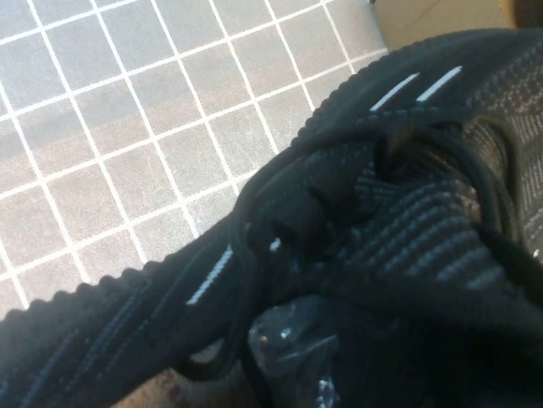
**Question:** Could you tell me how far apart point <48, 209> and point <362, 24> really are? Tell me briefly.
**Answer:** My estimate is 0.266m.

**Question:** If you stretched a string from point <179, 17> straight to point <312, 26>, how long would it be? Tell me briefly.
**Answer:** Looks like 0.099m.

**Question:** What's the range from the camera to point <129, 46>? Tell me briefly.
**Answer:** Depth: 0.393m.

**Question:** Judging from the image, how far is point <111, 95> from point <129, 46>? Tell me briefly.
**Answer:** Around 0.038m, point to point.

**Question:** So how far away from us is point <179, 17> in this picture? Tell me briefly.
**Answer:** 0.403m, roughly.

